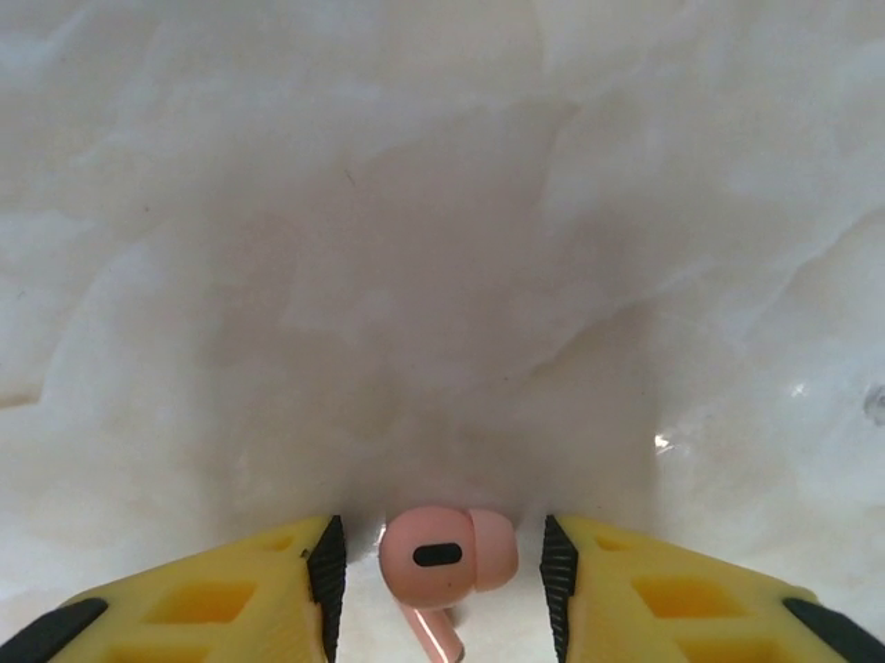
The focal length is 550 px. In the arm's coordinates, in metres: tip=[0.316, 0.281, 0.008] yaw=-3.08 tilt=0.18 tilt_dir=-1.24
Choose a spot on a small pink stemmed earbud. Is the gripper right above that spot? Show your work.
Small pink stemmed earbud: at (440, 553)
Going straight down, the gripper lands at: (446, 542)
Offset right in the image ~ -0.001 m
Offset up in the image ~ 0.005 m (as if seen from straight overhead; perspective puts the point's pixel below the landing spot)
Image right, in the arm's axes = (cos(yaw), sin(yaw)) = (cos(-3.08), sin(-3.08)) = (-0.998, -0.062)
Image up, in the arm's axes = (-sin(yaw), cos(yaw)) = (0.062, -0.998)
Move = offset right * image right + offset up * image up = -0.001 * (-0.998, -0.062) + 0.005 * (0.062, -0.998) = (0.001, -0.005) m
New position = tip + move = (0.316, 0.281) + (0.001, -0.005) = (0.317, 0.276) m
Length of the move = sqrt(0.001**2 + (-0.005)**2) = 0.005 m
Lined up (within 0.02 m)? 0.005 < 0.02, so yes
